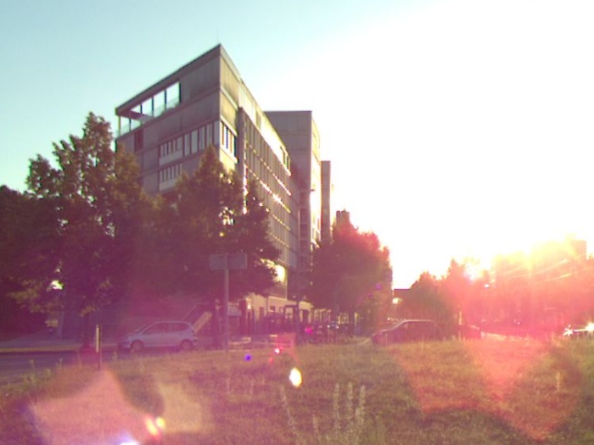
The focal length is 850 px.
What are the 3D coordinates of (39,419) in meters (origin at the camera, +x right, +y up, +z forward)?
(-3.09, -2.30, 10.14)

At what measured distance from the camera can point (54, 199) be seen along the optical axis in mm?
50055

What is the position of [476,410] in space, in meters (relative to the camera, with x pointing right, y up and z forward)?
(2.13, -2.16, 9.77)

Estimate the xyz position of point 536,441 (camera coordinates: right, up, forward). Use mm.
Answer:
(2255, -1995, 7727)

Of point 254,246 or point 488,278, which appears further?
point 488,278

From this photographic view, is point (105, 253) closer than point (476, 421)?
No

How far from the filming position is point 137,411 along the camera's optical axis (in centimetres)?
1047

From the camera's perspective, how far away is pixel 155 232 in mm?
53798

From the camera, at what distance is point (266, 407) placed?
10809 mm

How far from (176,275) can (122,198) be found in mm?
5545

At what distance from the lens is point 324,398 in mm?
11495

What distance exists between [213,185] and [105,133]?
335 inches

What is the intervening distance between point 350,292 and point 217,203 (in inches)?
831

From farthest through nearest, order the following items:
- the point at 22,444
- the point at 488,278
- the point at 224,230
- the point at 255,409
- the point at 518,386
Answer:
1. the point at 488,278
2. the point at 224,230
3. the point at 518,386
4. the point at 255,409
5. the point at 22,444

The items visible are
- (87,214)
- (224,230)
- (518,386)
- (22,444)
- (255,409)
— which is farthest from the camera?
(224,230)

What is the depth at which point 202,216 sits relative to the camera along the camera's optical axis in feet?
178

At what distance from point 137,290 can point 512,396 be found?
39.0 metres

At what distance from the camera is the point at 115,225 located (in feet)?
160

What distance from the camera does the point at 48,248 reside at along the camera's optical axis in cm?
4619

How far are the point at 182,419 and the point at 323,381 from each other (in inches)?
197

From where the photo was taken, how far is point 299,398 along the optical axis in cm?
1165

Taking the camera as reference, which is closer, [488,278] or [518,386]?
[518,386]

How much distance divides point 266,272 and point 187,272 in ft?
17.6
